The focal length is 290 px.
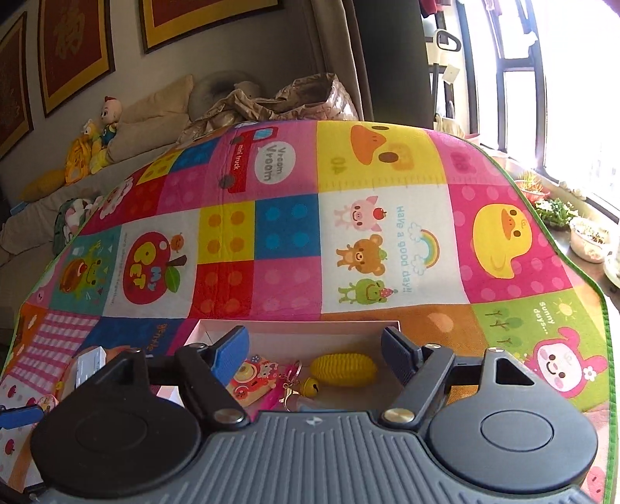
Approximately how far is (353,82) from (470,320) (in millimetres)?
606

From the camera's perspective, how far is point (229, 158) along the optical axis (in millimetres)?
482

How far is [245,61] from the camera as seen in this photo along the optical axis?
3.320ft

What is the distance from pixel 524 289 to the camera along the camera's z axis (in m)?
0.342

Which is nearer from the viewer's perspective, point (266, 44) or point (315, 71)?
point (315, 71)

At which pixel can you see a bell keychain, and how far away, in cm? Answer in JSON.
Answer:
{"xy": [310, 384], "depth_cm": 25.2}

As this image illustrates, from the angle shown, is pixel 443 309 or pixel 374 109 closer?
pixel 443 309

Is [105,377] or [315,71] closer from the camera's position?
[105,377]

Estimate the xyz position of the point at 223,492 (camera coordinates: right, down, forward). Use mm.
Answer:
(-15, 38, 35)

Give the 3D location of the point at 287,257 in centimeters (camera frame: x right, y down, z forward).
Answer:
(-3.8, -0.7, 42.1)

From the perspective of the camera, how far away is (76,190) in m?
1.107

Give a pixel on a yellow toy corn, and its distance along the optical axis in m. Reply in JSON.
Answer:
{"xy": [343, 369], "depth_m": 0.249}

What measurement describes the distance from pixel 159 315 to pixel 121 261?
16.4 centimetres

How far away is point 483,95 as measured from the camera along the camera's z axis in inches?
99.60

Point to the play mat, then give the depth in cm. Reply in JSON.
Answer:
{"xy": [286, 228], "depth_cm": 43.1}

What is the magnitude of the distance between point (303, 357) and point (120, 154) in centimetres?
130.3

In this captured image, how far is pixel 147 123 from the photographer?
102.2cm

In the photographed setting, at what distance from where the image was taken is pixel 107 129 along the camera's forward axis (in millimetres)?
1088

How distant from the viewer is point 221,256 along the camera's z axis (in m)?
0.437

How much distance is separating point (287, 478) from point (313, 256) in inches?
14.94
